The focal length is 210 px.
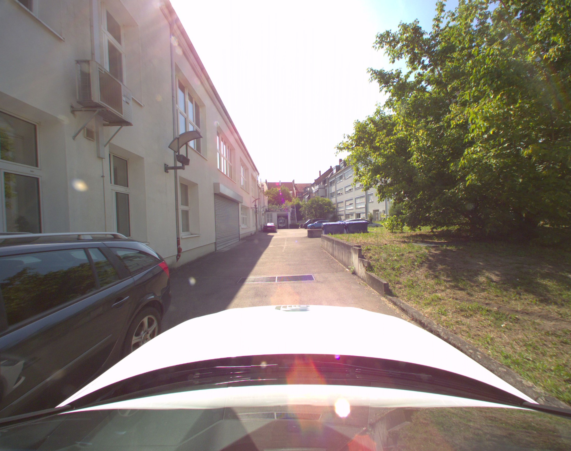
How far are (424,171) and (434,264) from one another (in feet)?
10.4

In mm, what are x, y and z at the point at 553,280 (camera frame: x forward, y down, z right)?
(3383, 882, 4175)

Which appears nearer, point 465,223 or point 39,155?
point 39,155

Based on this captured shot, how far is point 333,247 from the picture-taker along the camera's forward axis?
8.72m

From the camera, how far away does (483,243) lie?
538 centimetres

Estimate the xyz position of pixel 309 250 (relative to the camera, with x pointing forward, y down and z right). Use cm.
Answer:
(1097, 133, 103)

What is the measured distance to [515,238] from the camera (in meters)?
5.64

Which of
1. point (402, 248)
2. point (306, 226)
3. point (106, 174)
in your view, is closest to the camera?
point (106, 174)

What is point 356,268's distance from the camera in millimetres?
5839

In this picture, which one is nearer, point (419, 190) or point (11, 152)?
point (11, 152)

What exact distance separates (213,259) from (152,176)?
432 cm

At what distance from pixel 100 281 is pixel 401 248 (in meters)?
6.17

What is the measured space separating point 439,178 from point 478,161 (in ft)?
5.64

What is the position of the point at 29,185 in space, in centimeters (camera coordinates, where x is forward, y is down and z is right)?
(376, -68, -458)

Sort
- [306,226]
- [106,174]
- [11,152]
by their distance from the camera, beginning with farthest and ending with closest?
[306,226] → [106,174] → [11,152]

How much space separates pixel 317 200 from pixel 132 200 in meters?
50.2

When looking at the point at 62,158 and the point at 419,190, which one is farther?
the point at 419,190

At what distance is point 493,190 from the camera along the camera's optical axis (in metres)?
4.93

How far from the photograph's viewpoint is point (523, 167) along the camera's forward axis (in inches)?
163

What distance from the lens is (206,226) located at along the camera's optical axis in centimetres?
1056

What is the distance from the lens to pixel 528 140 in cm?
368

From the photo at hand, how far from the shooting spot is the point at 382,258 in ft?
17.9

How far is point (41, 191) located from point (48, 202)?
0.69ft
